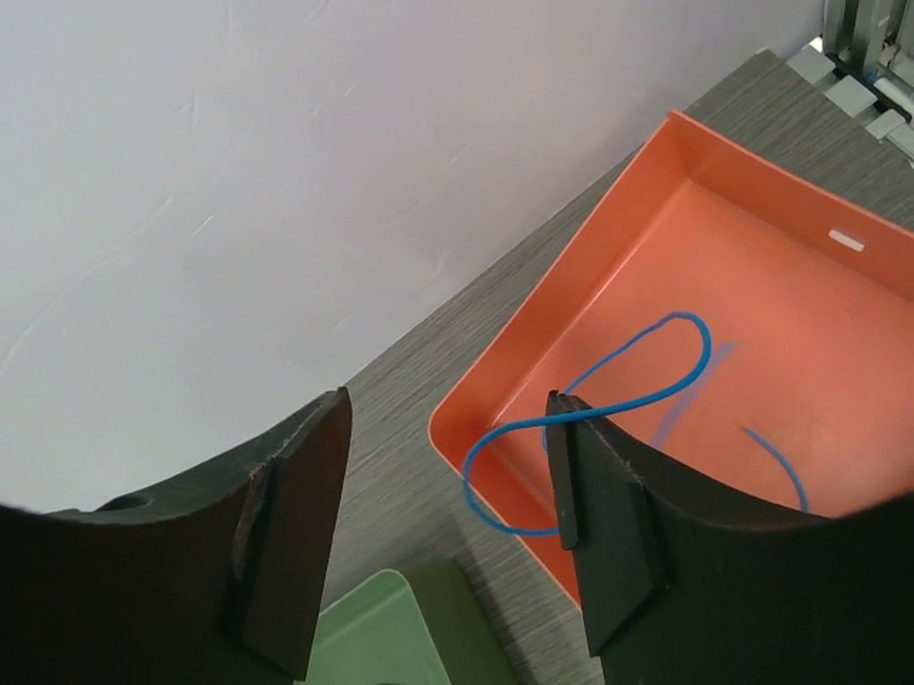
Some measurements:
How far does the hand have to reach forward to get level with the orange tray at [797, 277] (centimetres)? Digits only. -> 11.6
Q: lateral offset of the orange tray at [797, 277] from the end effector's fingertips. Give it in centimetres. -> right by 16.7
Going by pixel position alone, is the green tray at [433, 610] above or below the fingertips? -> below
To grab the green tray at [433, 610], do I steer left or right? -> left
